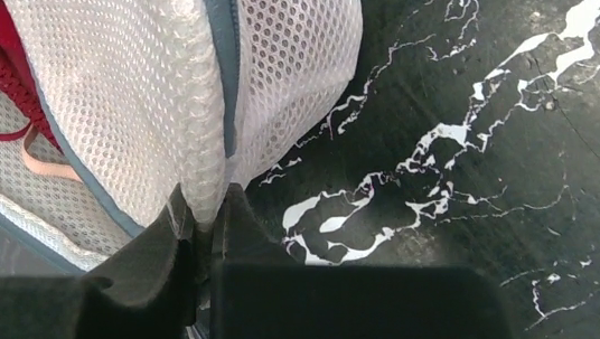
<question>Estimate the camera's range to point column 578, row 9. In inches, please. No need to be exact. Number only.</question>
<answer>8</answer>
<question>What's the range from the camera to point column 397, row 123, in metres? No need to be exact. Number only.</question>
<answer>0.23</answer>
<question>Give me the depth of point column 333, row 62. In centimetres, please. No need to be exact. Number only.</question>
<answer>17</answer>
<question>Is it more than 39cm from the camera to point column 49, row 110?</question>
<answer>No.</answer>
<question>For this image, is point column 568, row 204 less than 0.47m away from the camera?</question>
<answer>Yes.</answer>
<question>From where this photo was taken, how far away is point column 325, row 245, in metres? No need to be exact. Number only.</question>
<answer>0.25</answer>
